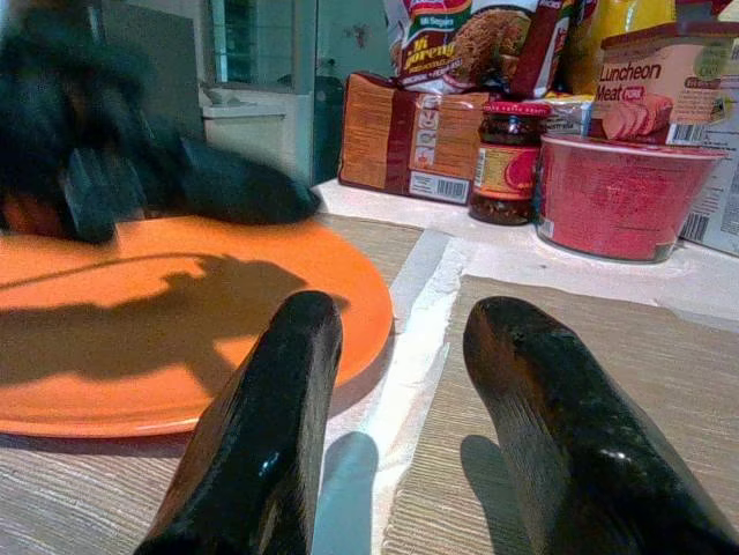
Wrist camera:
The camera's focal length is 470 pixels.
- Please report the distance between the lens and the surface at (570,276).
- Around 32.0 cm.
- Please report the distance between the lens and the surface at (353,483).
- Around 13.7 cm.
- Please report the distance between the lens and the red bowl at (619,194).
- Around 33.6 cm.
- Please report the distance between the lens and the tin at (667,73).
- Around 31.2 cm.
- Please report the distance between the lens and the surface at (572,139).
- Around 35.7 cm.
